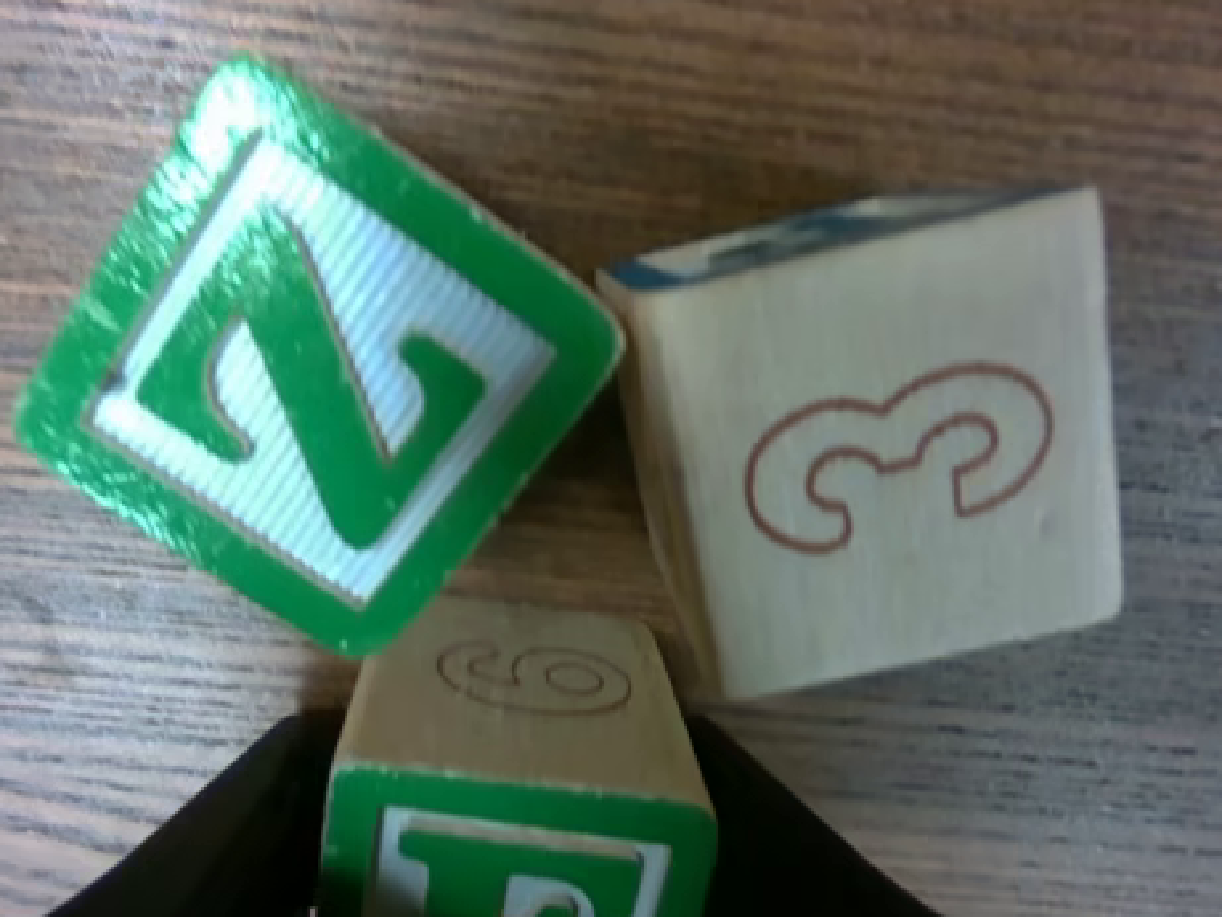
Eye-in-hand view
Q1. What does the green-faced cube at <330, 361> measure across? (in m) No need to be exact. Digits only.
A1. 0.03

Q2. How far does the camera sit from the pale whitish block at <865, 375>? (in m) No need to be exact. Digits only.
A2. 0.05

